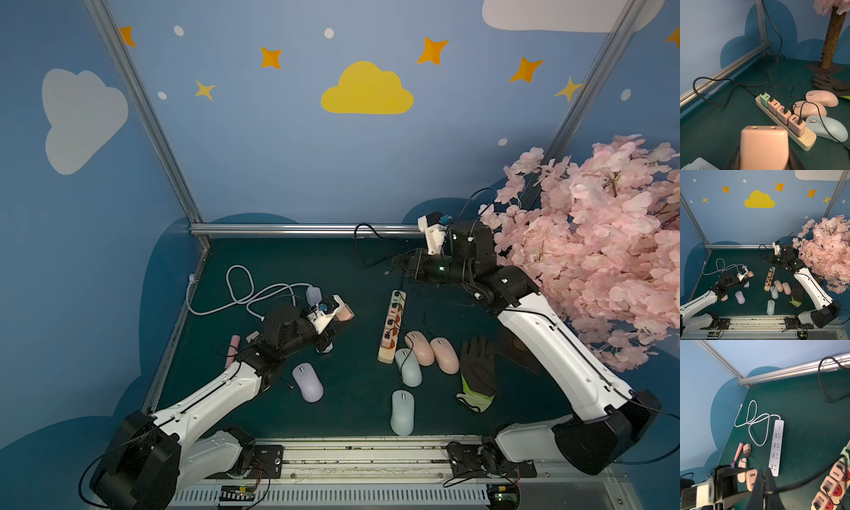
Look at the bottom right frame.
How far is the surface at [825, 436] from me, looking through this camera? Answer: Its depth is about 38.1 cm.
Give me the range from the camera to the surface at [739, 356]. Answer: Estimated at 60.7 cm.
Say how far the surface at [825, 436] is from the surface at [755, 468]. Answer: I'd say 35.5 cm.
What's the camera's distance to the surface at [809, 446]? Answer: About 40.2 cm.
